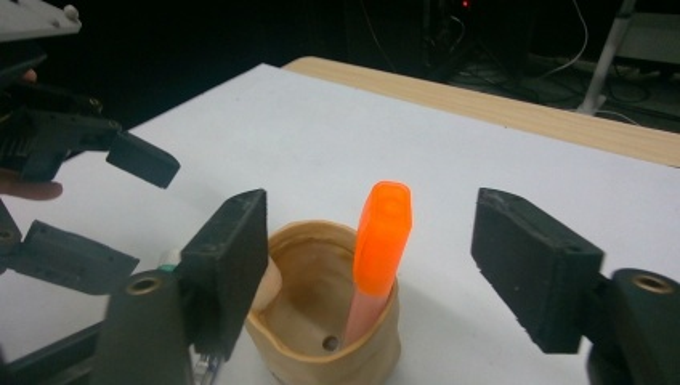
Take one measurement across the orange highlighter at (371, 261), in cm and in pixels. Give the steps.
Real size: about 1.5 cm
Edge pixels: (354, 258), (396, 267)
Size in the image = sqrt((396 - 354)^2 + (267 - 258)^2) = 43 px
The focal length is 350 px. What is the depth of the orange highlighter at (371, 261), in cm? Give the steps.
Distance = focal length * real size / size in the image = 350 * 1.5 / 43 = 12.2 cm
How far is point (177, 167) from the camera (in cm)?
23.8
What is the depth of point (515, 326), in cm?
20.4
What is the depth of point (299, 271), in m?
0.205
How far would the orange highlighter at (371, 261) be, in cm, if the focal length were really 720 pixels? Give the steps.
Distance = focal length * real size / size in the image = 720 * 1.5 / 43 = 25.1 cm
